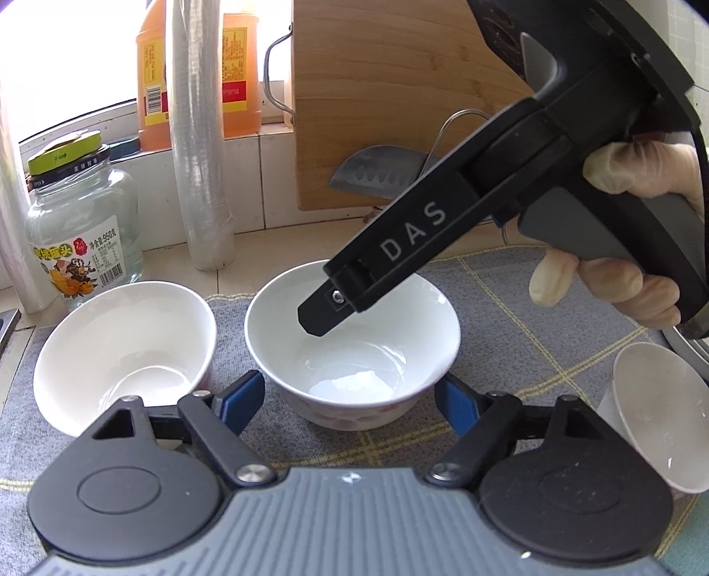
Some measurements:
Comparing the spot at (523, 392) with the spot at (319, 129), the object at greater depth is the spot at (319, 129).
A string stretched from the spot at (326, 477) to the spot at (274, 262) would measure twenty-seven centimetres.
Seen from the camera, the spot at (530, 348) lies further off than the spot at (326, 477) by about seventeen centimetres.
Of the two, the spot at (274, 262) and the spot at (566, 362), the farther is the spot at (274, 262).
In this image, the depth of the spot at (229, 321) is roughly twenty-three centimetres.
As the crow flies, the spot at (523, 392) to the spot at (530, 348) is five centimetres.
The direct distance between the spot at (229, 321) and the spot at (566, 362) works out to twenty-six centimetres.
